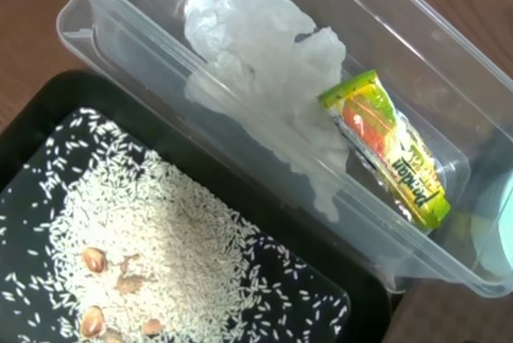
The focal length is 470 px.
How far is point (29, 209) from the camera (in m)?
0.30
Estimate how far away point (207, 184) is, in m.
0.34
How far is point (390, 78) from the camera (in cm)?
36.6
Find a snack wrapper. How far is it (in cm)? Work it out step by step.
Location: (383, 136)
Opposite edges: (345, 83), (440, 221)
Size in pixels = √((440 - 345)² + (221 - 83)²) = 168 px
Physical size ≈ 13.3 cm
Distance = focal length × physical size / size in pixels = 470 × 13.3 / 168 = 37.2 cm
